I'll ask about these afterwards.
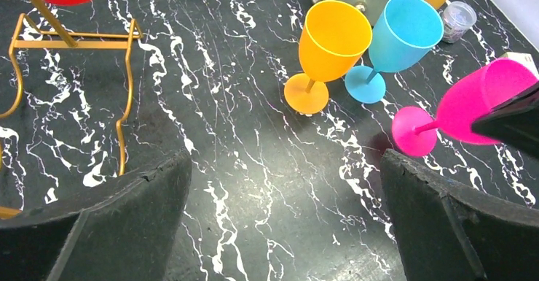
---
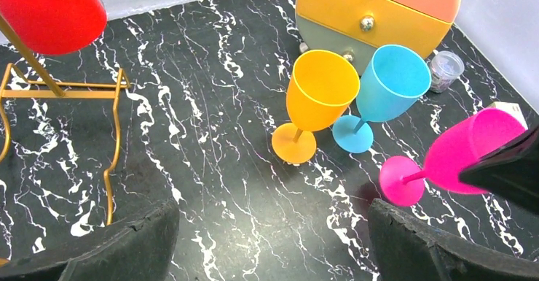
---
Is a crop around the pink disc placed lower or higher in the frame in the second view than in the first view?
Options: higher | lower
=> lower
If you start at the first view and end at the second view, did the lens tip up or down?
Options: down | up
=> up
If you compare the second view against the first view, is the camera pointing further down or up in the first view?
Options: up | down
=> down
